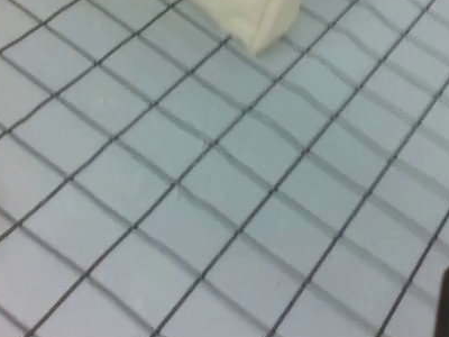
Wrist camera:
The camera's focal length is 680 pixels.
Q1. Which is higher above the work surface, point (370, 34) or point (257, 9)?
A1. point (257, 9)

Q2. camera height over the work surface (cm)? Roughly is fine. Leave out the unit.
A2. 35

